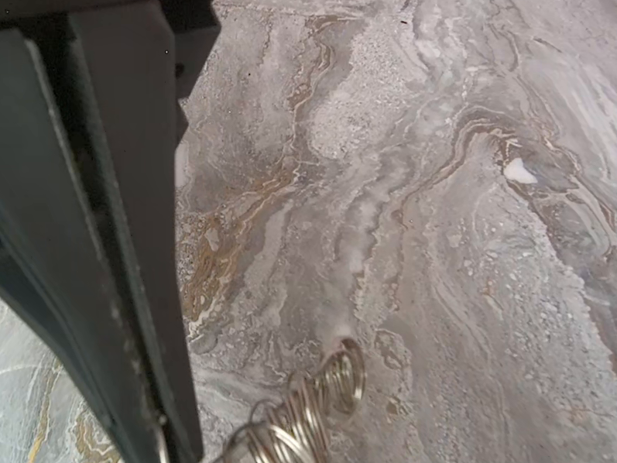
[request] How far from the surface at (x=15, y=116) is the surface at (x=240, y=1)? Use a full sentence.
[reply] The real-world distance between the surface at (x=240, y=1) and the surface at (x=15, y=116) is approximately 430 mm.
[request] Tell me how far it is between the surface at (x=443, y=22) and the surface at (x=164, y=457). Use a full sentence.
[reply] The 3D distance between the surface at (x=443, y=22) and the surface at (x=164, y=457) comes to 459 mm.
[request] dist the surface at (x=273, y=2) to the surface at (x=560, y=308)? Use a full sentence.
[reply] The 3D distance between the surface at (x=273, y=2) and the surface at (x=560, y=308) comes to 318 mm.
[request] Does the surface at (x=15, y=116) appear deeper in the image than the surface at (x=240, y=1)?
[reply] No
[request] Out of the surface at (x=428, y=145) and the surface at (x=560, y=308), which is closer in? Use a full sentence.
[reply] Looking at the surface at (x=428, y=145) and the surface at (x=560, y=308), the camera sits closer to the surface at (x=560, y=308).
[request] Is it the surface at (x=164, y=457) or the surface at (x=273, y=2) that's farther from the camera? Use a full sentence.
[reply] Out of the surface at (x=164, y=457) and the surface at (x=273, y=2), the one further from the camera is the surface at (x=273, y=2).
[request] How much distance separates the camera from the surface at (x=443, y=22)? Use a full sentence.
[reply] The picture puts the surface at (x=443, y=22) at a depth of 480 mm.
